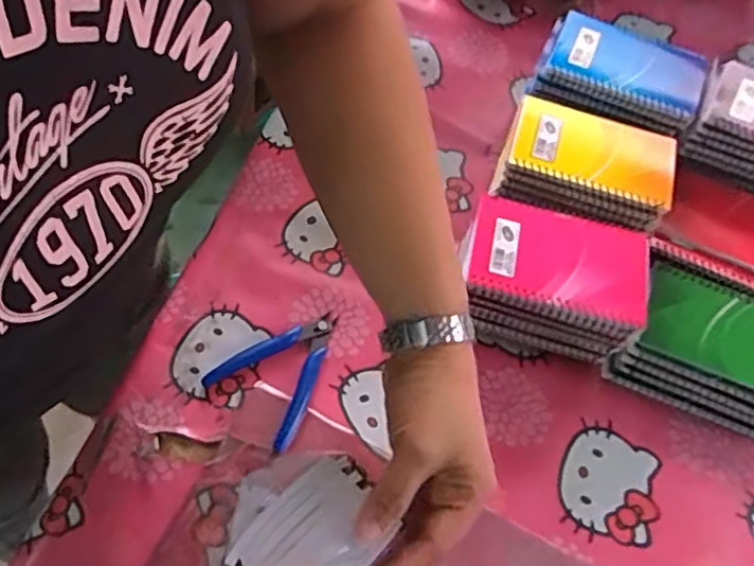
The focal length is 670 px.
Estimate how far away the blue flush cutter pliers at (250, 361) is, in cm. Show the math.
Opposite edges: (327, 316), (274, 455)
Actual size across the line of sight ≈ 12.3 cm
Apparent size = sqrt((327 - 274)^2 + (455 - 316)^2) = 149 px
Distance = focal length * actual size / apparent size = 670 * 12.3 / 149 = 55.3 cm
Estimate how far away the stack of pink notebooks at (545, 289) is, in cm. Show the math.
Opposite edges: (464, 276), (649, 276)
Actual size across the line of sight ≈ 15.3 cm
Apparent size = 649 - 464 = 185 px
Distance = focal length * actual size / apparent size = 670 * 15.3 / 185 = 55.4 cm
